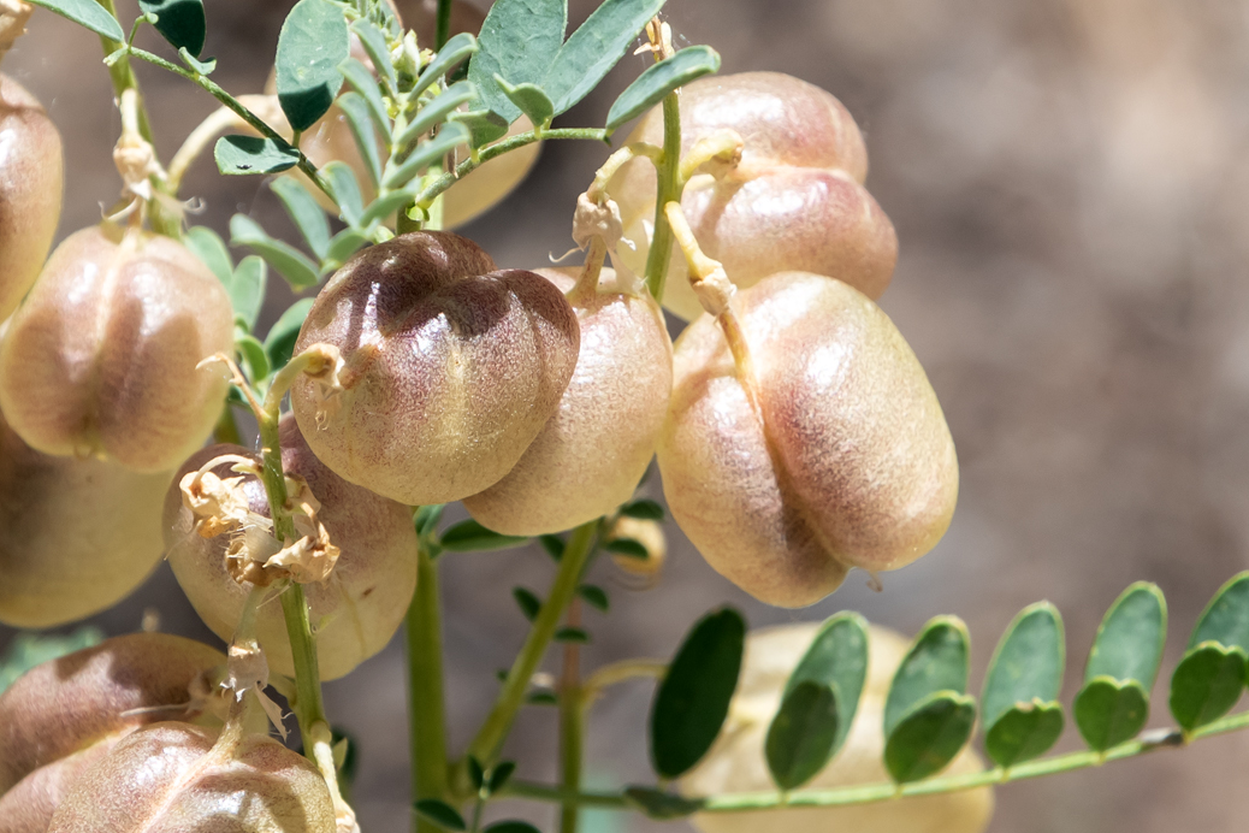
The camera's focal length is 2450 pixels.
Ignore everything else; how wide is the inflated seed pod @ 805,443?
1.8 centimetres
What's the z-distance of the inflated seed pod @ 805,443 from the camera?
15.1 centimetres
